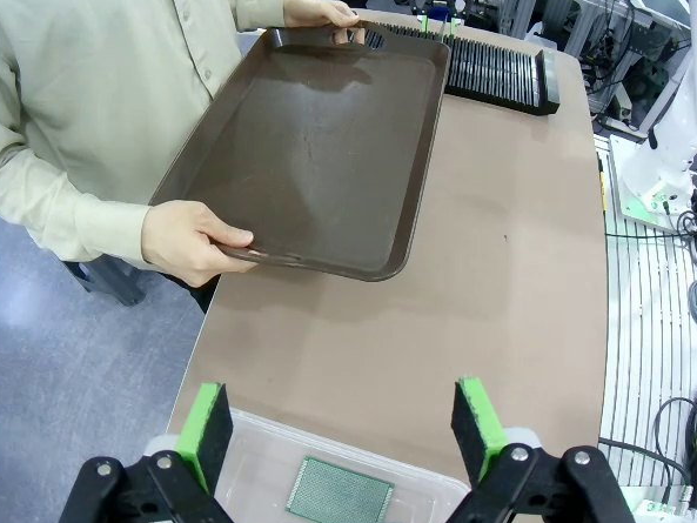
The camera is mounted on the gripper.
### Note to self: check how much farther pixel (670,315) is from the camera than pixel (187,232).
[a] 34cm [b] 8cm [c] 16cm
[a]

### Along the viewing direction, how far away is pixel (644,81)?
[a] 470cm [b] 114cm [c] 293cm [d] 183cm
[d]

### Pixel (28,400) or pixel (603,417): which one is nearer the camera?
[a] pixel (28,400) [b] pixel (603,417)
[b]

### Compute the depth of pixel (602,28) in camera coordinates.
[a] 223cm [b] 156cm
[b]

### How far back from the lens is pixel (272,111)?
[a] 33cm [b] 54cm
[b]

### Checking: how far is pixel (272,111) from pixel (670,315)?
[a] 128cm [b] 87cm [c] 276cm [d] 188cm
[b]

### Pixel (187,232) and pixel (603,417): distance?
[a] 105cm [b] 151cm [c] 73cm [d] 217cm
[c]

